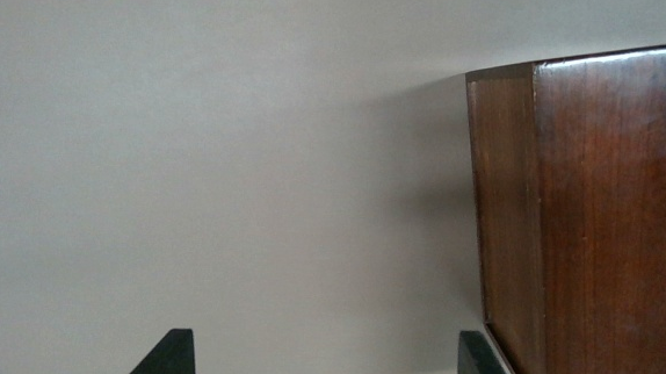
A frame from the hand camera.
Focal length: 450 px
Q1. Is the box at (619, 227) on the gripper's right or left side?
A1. Right

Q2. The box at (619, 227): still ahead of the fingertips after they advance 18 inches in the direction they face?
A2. No

